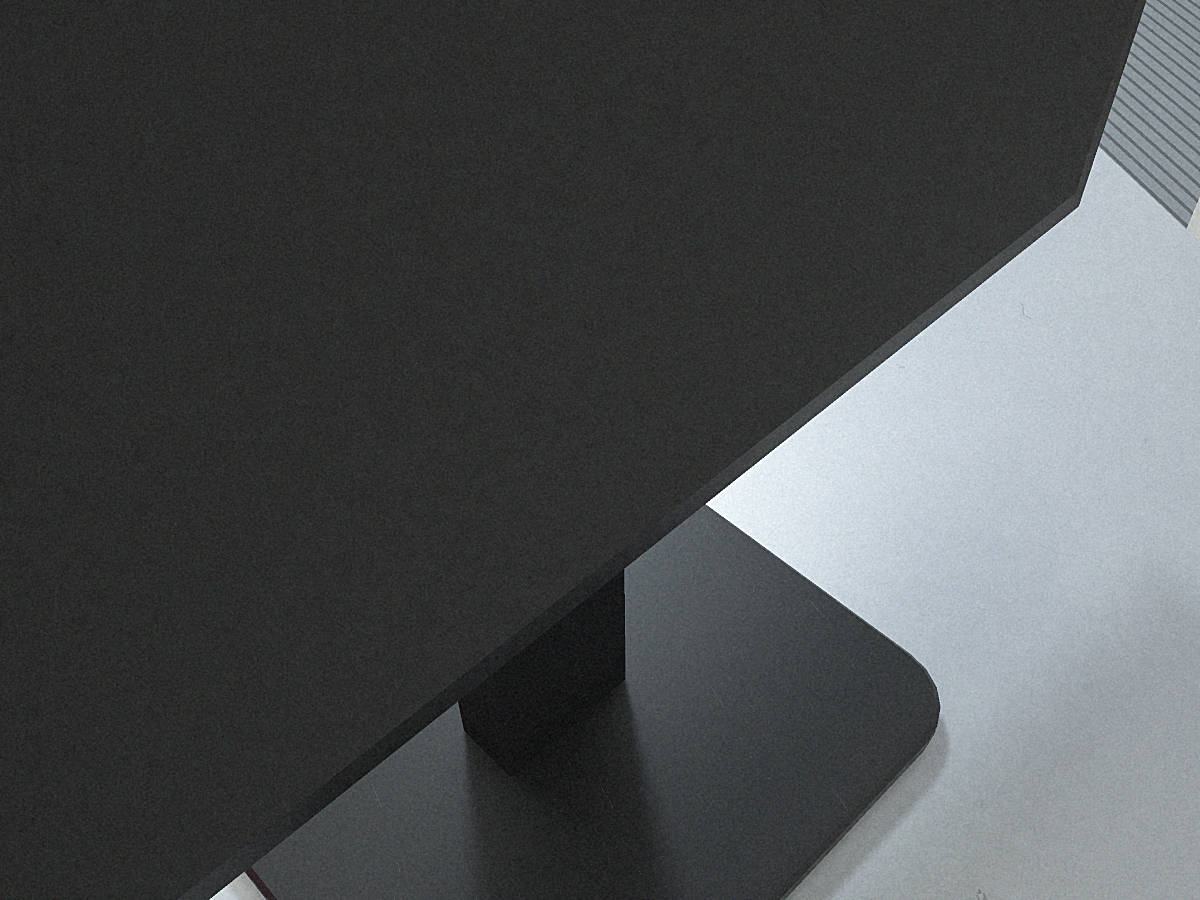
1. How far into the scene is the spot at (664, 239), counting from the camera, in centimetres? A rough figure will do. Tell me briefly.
Roughly 28 cm.
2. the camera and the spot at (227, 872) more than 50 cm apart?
nope
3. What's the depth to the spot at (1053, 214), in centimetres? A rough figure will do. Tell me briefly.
Approximately 46 cm.
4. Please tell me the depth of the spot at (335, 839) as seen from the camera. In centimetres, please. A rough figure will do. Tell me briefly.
It's about 39 cm away.
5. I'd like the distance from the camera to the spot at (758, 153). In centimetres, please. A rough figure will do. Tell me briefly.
29 cm or so.
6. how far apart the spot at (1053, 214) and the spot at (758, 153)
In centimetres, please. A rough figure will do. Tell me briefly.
Approximately 22 cm.
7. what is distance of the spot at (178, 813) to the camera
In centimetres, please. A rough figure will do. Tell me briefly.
Close to 27 cm.
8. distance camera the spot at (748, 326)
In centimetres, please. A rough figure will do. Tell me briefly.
Maybe 33 cm.
